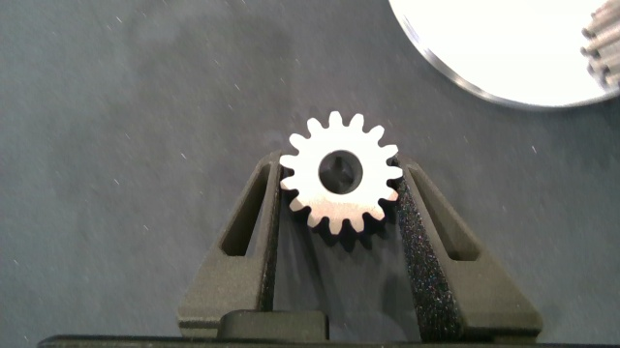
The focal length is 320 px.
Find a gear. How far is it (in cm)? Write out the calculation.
Position in the image: (339, 144)
Endpoints: (341, 117), (341, 228)
Span in the image = 228 − 117 = 111 px
Physical span ≈ 3.9 cm
Distance = focal length × physical span / span in the image = 320 × 3.9 / 111 = 11.2 cm
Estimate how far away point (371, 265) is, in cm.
13.2
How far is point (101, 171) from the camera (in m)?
0.13
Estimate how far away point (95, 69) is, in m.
0.13
